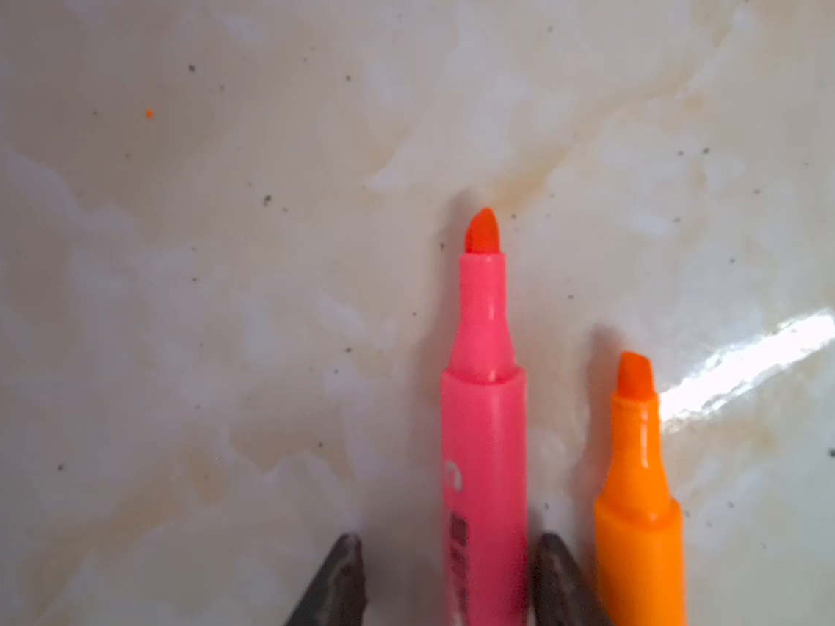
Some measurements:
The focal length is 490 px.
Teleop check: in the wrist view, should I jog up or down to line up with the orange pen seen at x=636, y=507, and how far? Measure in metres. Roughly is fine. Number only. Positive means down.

-0.02

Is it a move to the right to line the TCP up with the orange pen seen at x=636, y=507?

yep

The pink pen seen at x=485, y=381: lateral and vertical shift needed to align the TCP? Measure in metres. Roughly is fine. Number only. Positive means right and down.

[+0.01, -0.04]

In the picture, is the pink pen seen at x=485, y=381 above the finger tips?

yep

